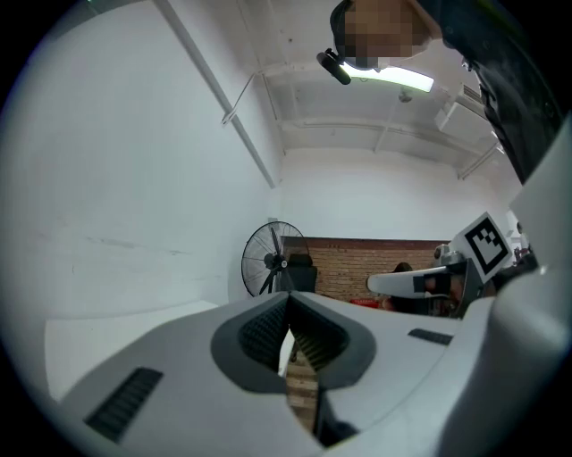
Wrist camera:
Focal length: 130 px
is the camera less than 0.9 metres away from point 331,145
a. Yes
b. No
Answer: b
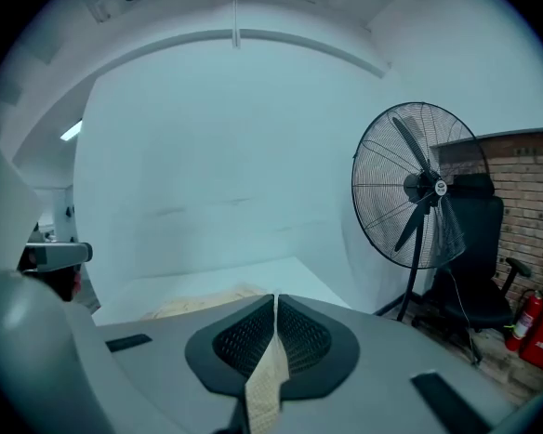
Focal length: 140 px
is the camera less than 0.84 metres away from point 281,150
a. Yes
b. No
Answer: a
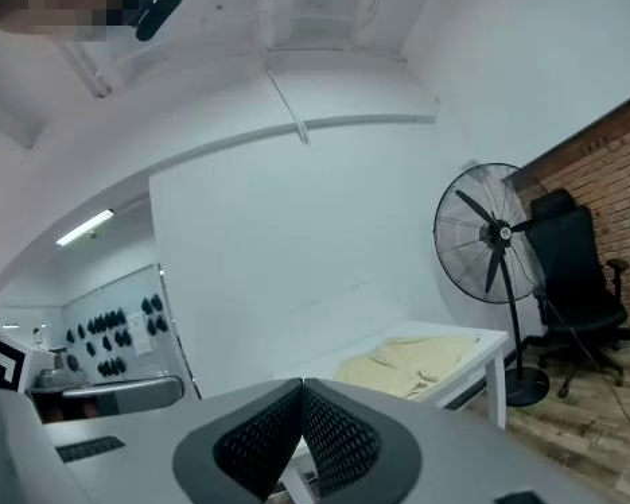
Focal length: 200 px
is the camera less than 2 metres away from point 174,263
a. No
b. Yes
Answer: b
